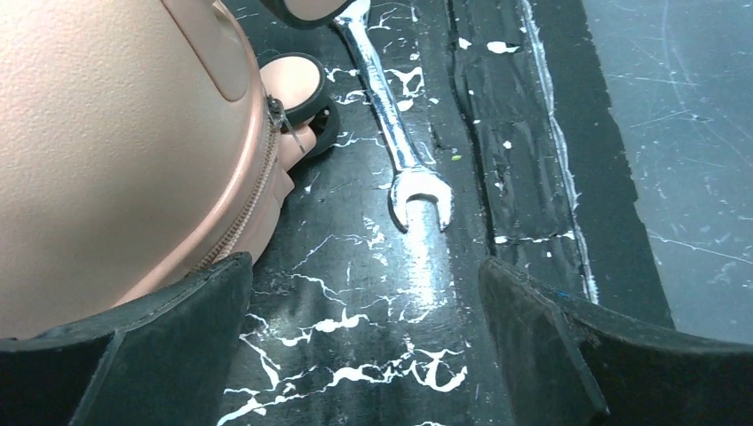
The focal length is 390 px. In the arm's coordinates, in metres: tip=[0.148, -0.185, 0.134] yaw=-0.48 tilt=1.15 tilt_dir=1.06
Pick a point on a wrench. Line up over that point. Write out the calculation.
Wrench: pixel (419, 182)
Where the gripper would land: (351, 289)
Error right in the picture: about 0.047 m
Error up in the picture: about 0.076 m
Picture right, in the arm's axes = (cos(yaw), sin(yaw)) = (cos(-0.48), sin(-0.48)) = (0.887, -0.462)
Picture up, in the arm's axes = (-sin(yaw), cos(yaw)) = (0.462, 0.887)
Move = error right * picture right + error up * picture up = 0.047 * (0.887, -0.462) + 0.076 * (0.462, 0.887) = (0.077, 0.046) m
Target = tip + move = (0.148, -0.185) + (0.077, 0.046) = (0.225, -0.139) m
Distance to move = sqrt(0.077^2 + 0.046^2) = 0.090 m
Lined up to begin with (within 0.02 m)? 0.090 >= 0.02, so no
